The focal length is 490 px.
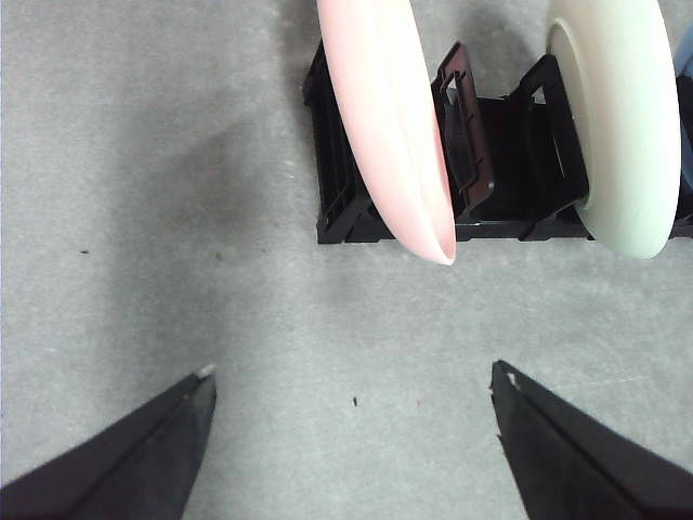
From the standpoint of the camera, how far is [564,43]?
0.976 ft

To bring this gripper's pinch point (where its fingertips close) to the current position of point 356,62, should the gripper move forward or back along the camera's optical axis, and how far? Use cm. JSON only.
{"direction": "forward", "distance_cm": 6.8}

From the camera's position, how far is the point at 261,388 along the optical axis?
0.955 feet

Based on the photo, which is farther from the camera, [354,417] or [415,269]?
[415,269]

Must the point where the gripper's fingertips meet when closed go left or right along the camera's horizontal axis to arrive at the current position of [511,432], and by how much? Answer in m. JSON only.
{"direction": "right", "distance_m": 0.033}

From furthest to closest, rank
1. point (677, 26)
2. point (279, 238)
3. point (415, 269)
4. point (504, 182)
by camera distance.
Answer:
point (677, 26), point (504, 182), point (415, 269), point (279, 238)

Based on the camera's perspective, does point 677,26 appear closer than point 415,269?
No

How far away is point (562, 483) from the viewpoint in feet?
0.290

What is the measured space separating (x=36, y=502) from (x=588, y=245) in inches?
16.13

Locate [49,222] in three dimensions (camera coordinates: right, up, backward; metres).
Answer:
(-0.173, 0.022, -0.281)

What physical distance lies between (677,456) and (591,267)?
0.498ft

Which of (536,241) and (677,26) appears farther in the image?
(677,26)

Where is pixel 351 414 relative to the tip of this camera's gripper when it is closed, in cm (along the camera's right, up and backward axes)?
(-0.3, -6.5, -18.0)

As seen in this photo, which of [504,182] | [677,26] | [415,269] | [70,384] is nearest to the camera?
[70,384]

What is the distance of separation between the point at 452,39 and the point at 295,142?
183 millimetres

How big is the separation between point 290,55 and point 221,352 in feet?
0.731

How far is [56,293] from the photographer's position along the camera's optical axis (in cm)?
27.1

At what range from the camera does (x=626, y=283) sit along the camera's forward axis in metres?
0.402

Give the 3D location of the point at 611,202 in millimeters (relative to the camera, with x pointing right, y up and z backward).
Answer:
(144, 33, -278)

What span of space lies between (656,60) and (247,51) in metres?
0.259

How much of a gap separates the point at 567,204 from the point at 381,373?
16.7 centimetres

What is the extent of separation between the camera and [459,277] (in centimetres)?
35.7

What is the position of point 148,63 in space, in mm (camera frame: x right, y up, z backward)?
(-137, 131, -329)

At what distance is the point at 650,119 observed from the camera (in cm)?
23.3

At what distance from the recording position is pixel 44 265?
0.274 metres

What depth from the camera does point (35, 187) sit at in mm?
284

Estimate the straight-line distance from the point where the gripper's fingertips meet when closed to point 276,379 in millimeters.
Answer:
183
